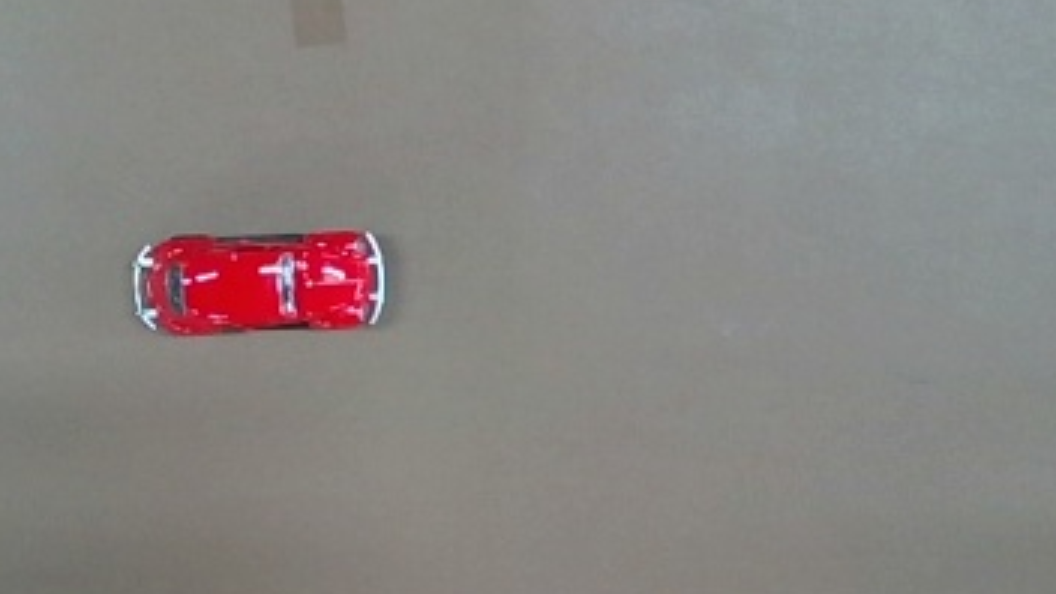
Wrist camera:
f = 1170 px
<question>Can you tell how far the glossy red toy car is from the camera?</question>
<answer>53.3 cm</answer>
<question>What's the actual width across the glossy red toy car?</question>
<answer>4.1 cm</answer>
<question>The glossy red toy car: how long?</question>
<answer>11.9 cm</answer>
